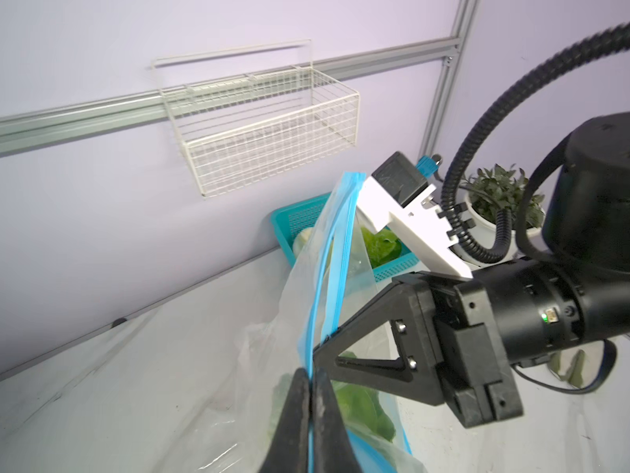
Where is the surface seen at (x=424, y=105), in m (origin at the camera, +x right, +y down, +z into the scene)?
(0.306, -0.345, 0.739)

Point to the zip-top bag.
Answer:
(265, 360)

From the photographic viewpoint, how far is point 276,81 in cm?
46.9

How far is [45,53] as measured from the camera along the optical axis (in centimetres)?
31.8

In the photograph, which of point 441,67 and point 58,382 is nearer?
point 58,382

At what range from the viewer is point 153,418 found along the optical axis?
456 millimetres

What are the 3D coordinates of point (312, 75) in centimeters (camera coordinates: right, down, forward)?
(-0.4, -28.3, 49.7)

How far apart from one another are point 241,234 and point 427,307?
55.3cm

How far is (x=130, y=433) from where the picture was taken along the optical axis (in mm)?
443

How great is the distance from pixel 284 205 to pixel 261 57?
0.311m

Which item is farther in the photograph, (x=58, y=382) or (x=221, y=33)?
(x=58, y=382)

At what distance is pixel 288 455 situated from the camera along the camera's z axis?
61 millimetres

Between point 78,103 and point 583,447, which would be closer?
point 78,103

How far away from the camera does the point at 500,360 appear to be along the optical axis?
5.25 inches

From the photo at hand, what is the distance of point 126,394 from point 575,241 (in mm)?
646

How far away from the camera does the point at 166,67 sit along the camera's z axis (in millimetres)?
384

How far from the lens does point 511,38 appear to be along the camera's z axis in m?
0.576

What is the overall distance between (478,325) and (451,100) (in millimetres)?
775
